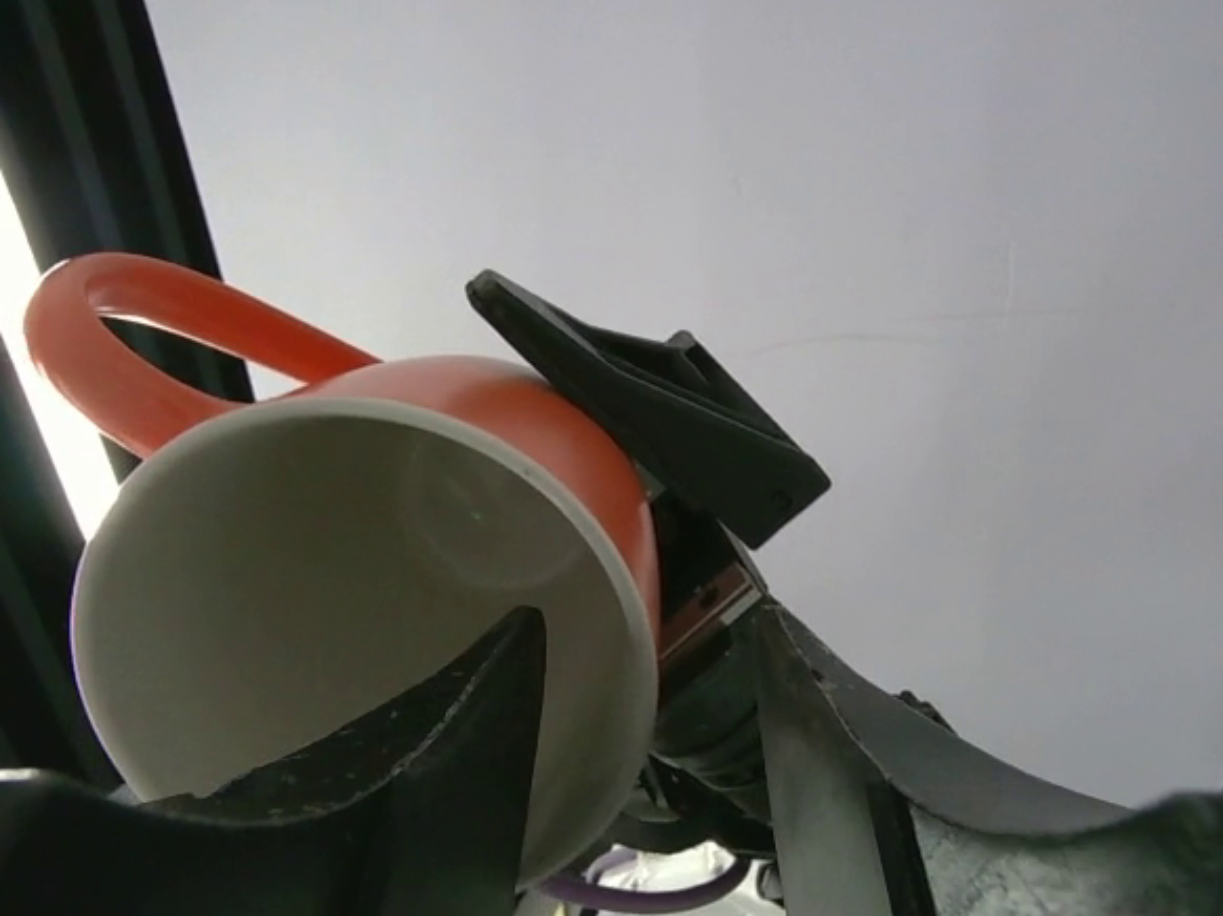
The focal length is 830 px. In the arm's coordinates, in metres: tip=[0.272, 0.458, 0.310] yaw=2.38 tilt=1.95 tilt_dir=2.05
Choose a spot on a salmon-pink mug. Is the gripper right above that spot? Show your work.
Salmon-pink mug: at (305, 549)
Spot straight below the gripper: (651, 616)
Offset right in the picture ≈ -0.015 m
Offset up in the picture ≈ -0.007 m (measured parallel to the ground, though from here the point appears above the landing spot)
Picture right, in the arm's axes = (cos(yaw), sin(yaw)) = (cos(2.38), sin(2.38)) = (-0.724, 0.690)
Picture up, in the arm's axes = (-sin(yaw), cos(yaw)) = (-0.690, -0.724)
Move = offset right · picture right + offset up · picture up = -0.015 · (-0.724, 0.690) + (-0.007) · (-0.690, -0.724) = (0.016, -0.005) m
Goal = tip + move = (0.272, 0.458) + (0.016, -0.005) = (0.288, 0.453) m
Length of the move = √(0.016² + (-0.005)²) = 0.017 m
Lined up (within 0.02 m)? 0.017 < 0.02, so yes
